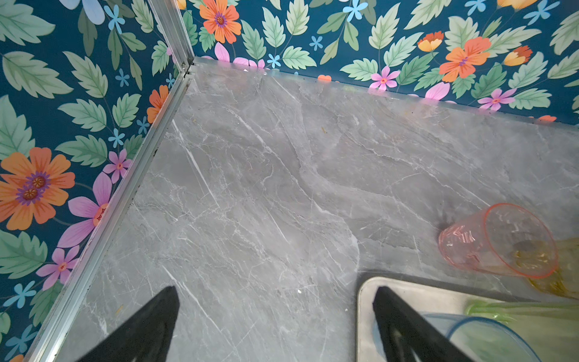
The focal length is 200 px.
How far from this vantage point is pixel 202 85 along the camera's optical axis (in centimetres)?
45.0

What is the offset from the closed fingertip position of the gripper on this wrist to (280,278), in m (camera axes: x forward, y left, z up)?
(0.211, -0.005, -0.084)

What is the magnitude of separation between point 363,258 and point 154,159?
15.62 inches

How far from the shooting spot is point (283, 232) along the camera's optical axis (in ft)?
1.09

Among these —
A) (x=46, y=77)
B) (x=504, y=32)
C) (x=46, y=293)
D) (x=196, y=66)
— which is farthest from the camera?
(x=196, y=66)

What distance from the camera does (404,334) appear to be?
0.240 feet

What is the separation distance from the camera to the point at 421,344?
6.4cm

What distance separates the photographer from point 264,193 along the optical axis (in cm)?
35.6

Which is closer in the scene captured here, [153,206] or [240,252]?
[240,252]

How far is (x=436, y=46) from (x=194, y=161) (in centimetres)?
50.4

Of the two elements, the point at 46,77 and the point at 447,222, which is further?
the point at 447,222

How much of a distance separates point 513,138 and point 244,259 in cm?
58.2

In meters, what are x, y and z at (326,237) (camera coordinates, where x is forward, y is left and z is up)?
(0.330, -0.078, -0.083)

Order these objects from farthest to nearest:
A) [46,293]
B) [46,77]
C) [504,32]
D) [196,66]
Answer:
[196,66] > [504,32] > [46,293] > [46,77]

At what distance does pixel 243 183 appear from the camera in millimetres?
363

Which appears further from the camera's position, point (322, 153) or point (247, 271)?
point (322, 153)

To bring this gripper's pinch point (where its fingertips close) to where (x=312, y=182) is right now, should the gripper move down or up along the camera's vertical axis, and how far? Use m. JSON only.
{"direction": "up", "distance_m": 0.051}

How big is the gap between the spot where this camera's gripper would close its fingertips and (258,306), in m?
0.23

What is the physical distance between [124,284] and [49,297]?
0.14 metres

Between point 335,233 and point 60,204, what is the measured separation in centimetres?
43.2

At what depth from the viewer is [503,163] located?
39.3 centimetres

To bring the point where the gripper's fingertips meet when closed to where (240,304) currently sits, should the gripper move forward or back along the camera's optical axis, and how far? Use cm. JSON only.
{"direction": "forward", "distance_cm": 19.6}

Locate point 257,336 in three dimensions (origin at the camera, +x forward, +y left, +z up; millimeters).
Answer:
(276, 27, -195)

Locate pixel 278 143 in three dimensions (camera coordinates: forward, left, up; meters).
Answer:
(0.397, 0.000, 0.072)

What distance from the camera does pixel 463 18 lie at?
0.35m

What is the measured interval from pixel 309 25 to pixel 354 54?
0.11m

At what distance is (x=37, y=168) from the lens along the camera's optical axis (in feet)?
0.90
